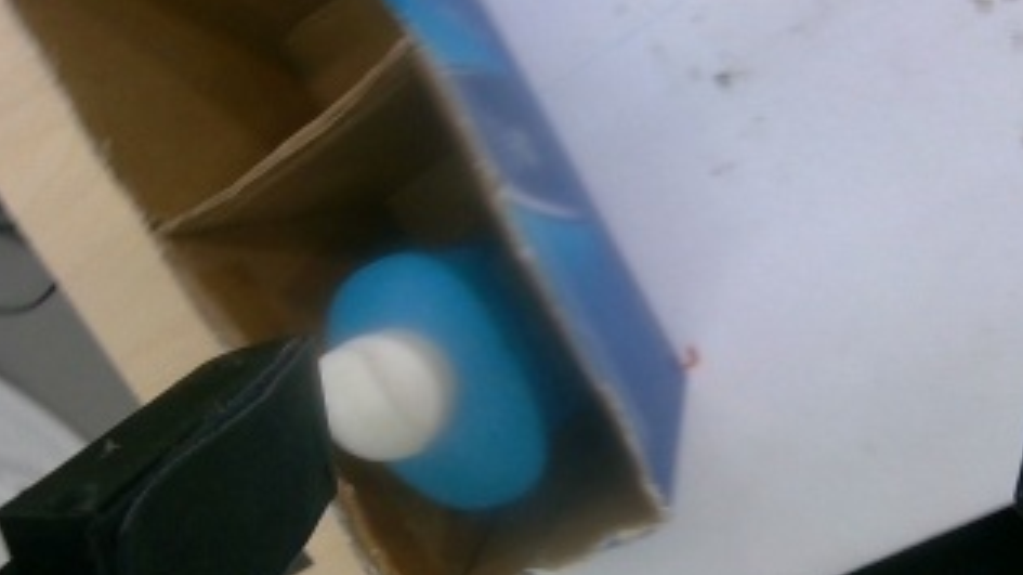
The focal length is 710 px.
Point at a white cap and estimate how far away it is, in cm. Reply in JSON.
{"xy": [388, 371], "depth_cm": 17.4}
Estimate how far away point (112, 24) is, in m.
0.231
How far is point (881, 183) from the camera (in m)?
0.334
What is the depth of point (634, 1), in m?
0.329
